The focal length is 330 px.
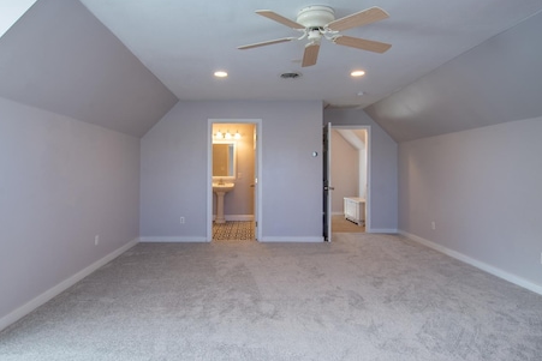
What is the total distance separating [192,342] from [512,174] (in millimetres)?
3682

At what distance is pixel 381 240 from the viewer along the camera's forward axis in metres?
5.66

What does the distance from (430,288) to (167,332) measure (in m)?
2.60

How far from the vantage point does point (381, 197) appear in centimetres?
630

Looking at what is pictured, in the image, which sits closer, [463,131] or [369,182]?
[463,131]

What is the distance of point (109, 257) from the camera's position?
435 centimetres

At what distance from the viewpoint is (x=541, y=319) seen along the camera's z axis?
2.76 m

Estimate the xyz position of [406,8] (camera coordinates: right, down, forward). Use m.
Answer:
(1.00, -1.27, 2.39)

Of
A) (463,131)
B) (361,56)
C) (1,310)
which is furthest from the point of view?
(463,131)

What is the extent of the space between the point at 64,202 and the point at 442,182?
16.1ft

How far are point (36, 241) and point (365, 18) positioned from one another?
316cm

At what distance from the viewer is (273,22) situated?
8.38ft

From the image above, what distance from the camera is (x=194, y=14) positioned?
8.01 ft

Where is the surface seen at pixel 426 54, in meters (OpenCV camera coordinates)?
(1.58, -1.29, 3.32)

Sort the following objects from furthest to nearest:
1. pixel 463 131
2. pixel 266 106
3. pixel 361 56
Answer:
pixel 266 106 → pixel 463 131 → pixel 361 56

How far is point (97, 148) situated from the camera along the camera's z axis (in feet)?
13.0

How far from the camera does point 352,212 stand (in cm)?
800

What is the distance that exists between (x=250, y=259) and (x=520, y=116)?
3.54 m

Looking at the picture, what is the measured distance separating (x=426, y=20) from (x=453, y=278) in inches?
109

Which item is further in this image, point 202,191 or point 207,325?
point 202,191

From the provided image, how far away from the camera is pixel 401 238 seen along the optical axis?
232 inches

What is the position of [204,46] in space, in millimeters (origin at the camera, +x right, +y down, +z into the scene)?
(-627, -1277, 3048)

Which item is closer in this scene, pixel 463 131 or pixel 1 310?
pixel 1 310
